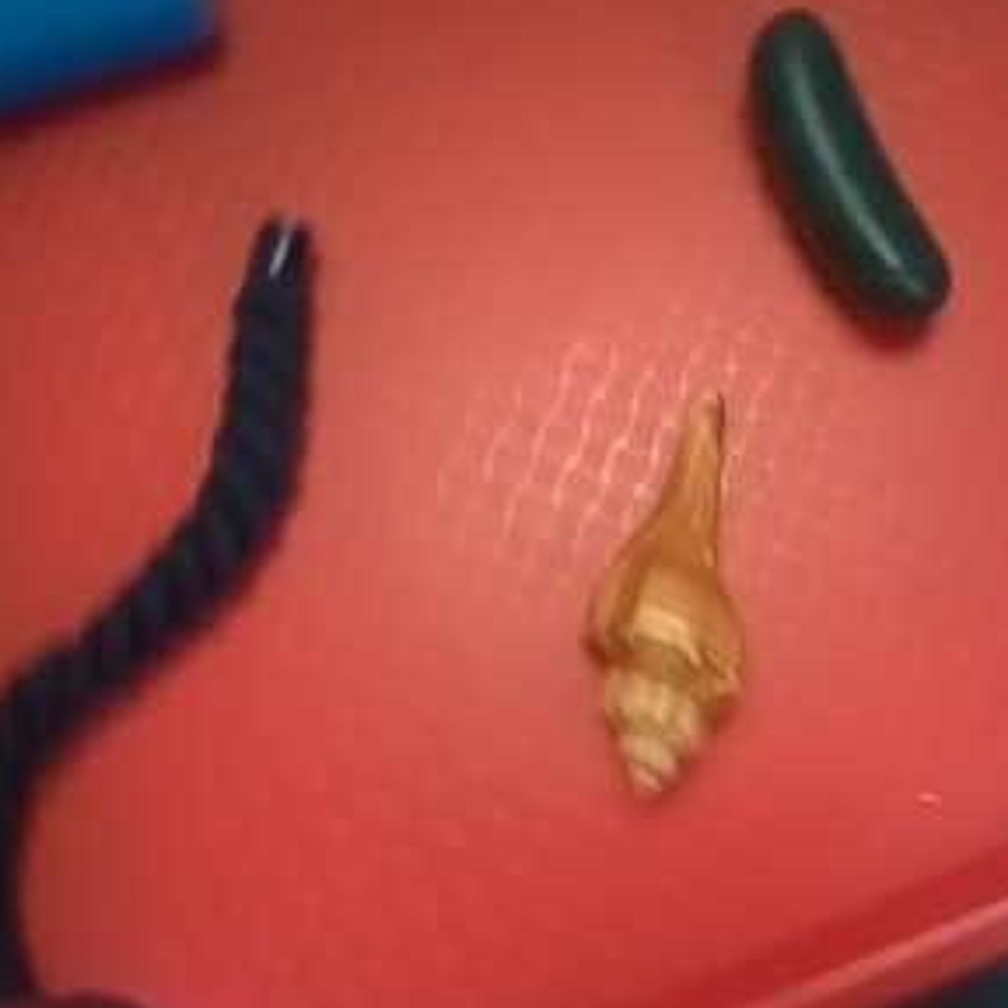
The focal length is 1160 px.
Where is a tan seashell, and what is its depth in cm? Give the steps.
Position in the image: (659, 624)
Edges: (593, 604), (725, 592)
Apparent size = √((725 - 593)² + (604 - 592)²) = 133 px
Real size ≈ 2.7 cm
Depth = focal length × real size / apparent size = 1160 × 2.7 / 133 = 23.5 cm
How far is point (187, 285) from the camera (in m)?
0.259
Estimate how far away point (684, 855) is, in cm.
25.0
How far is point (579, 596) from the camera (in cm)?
25.4
